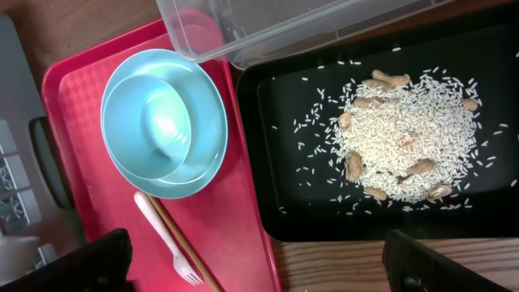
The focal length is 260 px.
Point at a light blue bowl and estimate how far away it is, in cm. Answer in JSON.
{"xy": [147, 125], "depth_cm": 34.8}
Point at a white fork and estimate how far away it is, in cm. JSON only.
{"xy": [184, 270], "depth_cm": 36.5}
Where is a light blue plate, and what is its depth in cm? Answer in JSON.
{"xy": [159, 63], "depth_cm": 31.9}
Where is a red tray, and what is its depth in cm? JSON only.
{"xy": [215, 216], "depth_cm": 34.6}
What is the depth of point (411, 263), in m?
0.078
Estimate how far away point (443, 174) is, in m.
0.255
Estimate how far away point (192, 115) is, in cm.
27.8
